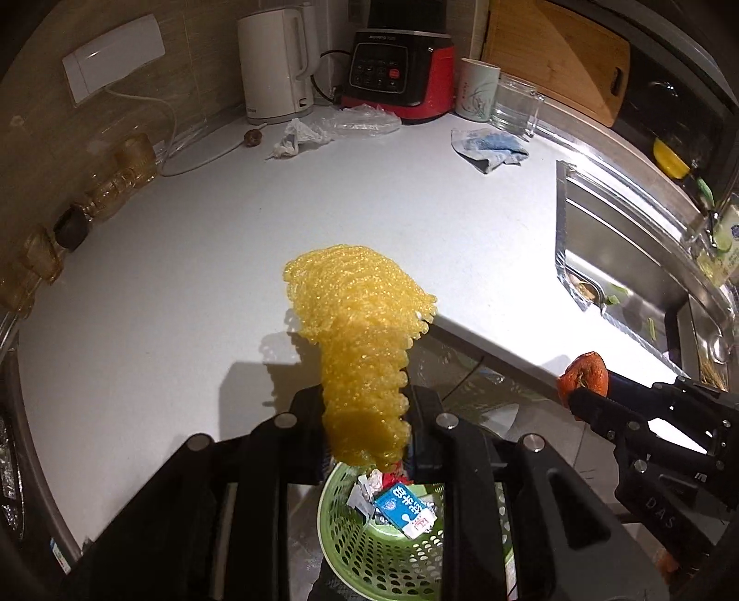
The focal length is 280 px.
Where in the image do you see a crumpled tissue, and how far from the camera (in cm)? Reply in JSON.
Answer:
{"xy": [291, 140], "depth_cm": 36.2}

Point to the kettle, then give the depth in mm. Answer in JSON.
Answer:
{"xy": [277, 64], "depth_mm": 372}

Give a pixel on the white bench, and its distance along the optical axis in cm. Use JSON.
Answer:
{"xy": [184, 260], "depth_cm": 26.5}

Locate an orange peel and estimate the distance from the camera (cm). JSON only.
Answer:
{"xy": [583, 370], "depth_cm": 12.6}

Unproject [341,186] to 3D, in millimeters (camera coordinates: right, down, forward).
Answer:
(-28, -141, 330)

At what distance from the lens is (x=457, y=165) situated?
369 millimetres

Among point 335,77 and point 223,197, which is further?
point 335,77

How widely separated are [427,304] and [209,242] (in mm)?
259

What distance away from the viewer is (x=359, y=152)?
1.256 ft

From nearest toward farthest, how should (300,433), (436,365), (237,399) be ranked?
(300,433), (237,399), (436,365)

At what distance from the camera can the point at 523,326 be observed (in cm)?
22.0

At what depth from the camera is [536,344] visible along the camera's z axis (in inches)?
8.28

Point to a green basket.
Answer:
(370, 549)

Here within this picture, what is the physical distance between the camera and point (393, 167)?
35.8 cm

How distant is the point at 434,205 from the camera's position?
30.9cm

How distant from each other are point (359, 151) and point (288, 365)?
330 mm

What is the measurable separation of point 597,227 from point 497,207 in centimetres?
38.7

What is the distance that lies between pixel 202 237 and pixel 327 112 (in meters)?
0.408

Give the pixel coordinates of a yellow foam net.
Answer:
(360, 341)

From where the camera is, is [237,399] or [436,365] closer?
[237,399]

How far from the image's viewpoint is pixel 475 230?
0.941ft

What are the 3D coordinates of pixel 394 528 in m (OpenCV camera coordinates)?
(0.057, 0.432, 0.410)

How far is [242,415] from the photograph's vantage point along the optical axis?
179 mm
